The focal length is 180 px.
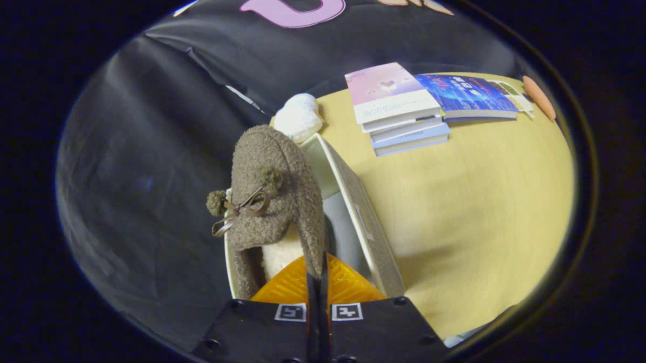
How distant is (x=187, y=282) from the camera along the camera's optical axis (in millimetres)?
327

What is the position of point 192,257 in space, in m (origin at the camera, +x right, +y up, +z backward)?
(-0.390, -0.255, -0.372)

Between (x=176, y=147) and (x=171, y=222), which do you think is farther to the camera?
(x=176, y=147)

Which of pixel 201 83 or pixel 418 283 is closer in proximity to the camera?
pixel 418 283

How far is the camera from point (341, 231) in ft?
1.005

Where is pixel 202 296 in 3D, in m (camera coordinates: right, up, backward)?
(-0.385, -0.416, -0.342)

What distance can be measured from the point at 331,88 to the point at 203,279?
93.5 cm

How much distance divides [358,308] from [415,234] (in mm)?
243

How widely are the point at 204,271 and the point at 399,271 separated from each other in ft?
1.765

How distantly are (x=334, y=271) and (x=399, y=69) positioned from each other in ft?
1.622

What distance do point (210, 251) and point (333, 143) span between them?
0.519m

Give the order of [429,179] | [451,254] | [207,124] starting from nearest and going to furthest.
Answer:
[451,254], [429,179], [207,124]

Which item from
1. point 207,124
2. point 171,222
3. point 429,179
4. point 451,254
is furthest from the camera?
point 207,124

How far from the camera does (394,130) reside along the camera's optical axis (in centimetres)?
30.2

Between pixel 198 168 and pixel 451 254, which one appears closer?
pixel 451 254

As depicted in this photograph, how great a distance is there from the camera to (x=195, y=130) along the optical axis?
19.25 inches

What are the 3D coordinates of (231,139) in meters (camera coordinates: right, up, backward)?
(-0.366, 0.197, -0.627)

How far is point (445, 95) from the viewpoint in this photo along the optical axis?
0.262 m

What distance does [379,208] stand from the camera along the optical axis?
306 millimetres

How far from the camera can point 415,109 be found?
0.253 meters

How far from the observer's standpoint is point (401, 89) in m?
0.290

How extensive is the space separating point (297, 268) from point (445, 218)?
0.259m

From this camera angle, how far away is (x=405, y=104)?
268 millimetres
